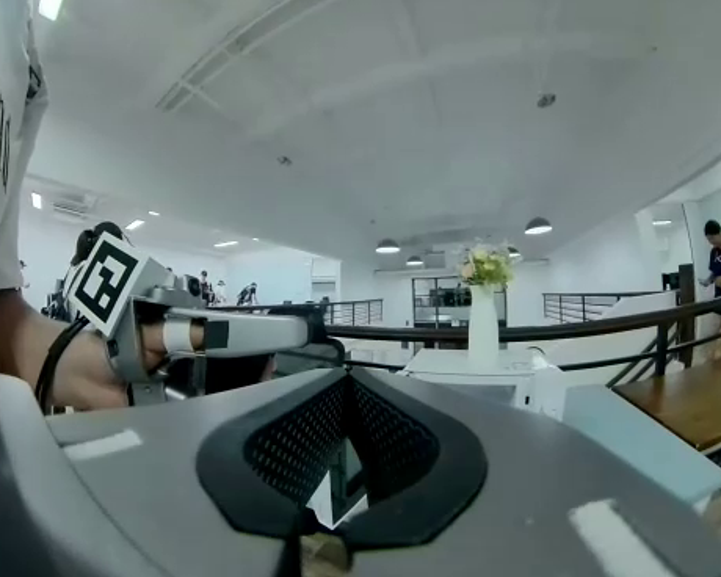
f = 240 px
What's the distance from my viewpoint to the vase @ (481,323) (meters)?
0.7
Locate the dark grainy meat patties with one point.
no dark grainy meat patties visible
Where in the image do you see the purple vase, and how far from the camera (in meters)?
no purple vase visible
